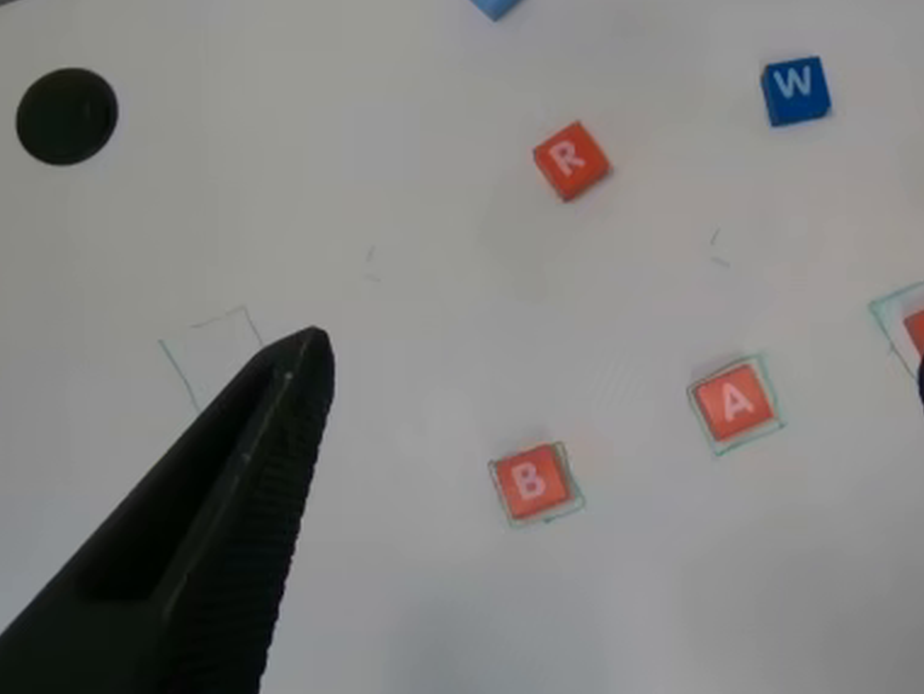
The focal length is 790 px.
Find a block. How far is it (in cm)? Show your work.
Location: (799, 98)
Endpoints: (764, 97), (826, 85)
Apparent size = sqrt((826 - 764)^2 + (97 - 85)^2) = 63 px
Real size ≈ 3.3 cm
Depth = focal length * real size / apparent size = 790 * 3.3 / 63 = 41.4 cm
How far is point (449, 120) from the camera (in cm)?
43.5
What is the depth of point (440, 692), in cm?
39.0
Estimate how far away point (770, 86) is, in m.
0.418
